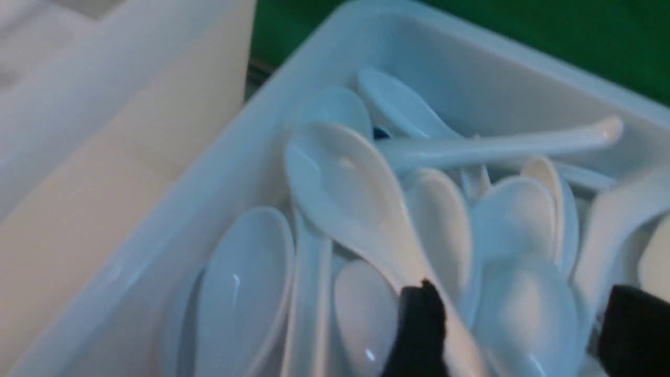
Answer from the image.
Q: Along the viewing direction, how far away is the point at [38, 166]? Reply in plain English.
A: 11.1 inches.
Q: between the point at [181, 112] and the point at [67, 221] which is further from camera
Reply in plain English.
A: The point at [181, 112] is further.
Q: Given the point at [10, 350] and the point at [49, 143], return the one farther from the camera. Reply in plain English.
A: The farther one is the point at [49, 143].
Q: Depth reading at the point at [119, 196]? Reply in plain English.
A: 10.9 inches, roughly.
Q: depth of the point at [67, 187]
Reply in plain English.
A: Roughly 10.9 inches.
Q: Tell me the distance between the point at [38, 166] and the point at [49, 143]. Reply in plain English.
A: Straight line: 0.7 inches.
